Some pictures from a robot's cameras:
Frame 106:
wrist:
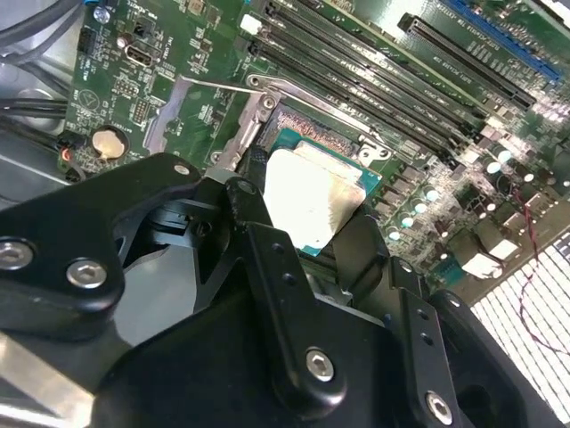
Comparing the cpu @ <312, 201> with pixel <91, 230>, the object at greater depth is the cpu @ <312, 201>.
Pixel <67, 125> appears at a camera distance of 8.9 in.
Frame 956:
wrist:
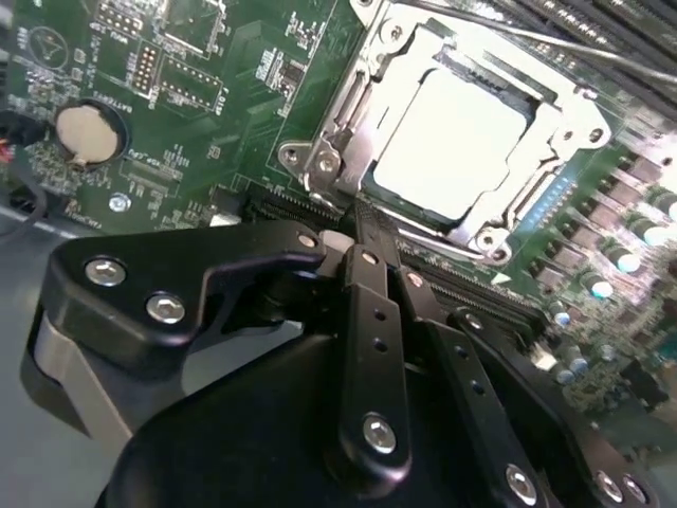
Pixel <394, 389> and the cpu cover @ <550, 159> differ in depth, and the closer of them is pixel <394, 389>.
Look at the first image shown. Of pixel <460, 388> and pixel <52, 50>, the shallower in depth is pixel <460, 388>.
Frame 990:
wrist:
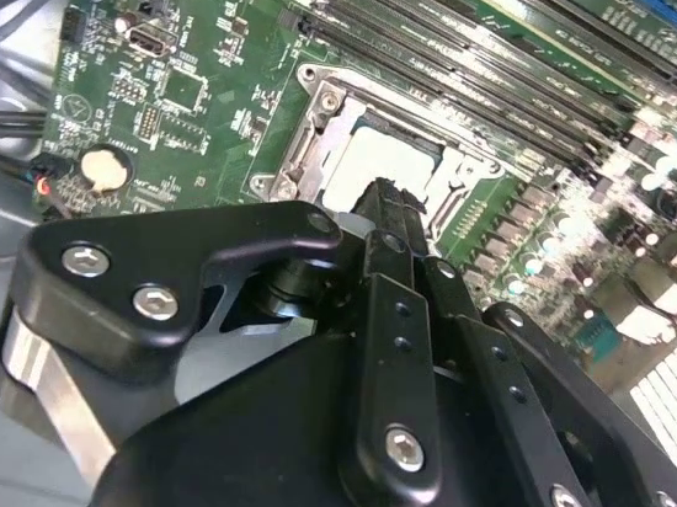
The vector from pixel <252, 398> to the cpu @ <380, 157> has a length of 6.3 in.
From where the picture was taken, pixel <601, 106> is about 8.0 in away.
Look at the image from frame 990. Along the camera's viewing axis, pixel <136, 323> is 2.6 in out.
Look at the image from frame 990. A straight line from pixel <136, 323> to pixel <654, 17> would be 8.7 in long.
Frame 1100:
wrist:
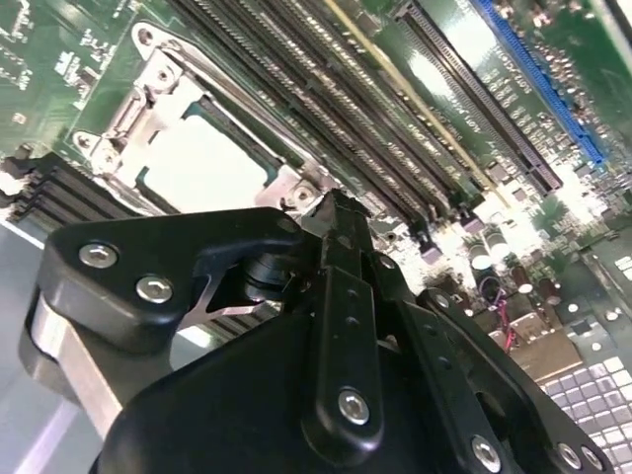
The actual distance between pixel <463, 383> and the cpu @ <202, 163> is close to 4.9 in.
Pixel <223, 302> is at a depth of 4.0 in.
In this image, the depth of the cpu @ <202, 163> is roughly 6.2 in.
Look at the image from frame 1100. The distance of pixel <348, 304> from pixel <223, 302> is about 1.3 in.
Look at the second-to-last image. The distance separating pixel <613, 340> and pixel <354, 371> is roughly 9.4 in.
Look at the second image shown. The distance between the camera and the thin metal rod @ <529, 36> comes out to 5.2 in.
